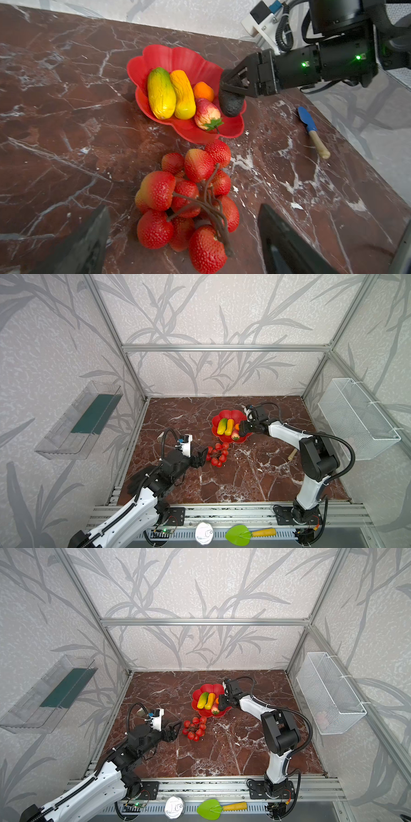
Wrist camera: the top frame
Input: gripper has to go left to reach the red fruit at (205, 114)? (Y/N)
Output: N
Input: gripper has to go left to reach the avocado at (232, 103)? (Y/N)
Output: N
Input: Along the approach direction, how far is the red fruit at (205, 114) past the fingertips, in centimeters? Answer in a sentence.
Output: Depth-wise, along the approach, the red fruit at (205, 114) lies in front of the fingers by 23.8 cm.
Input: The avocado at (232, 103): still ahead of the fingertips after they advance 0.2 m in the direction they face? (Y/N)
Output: Y
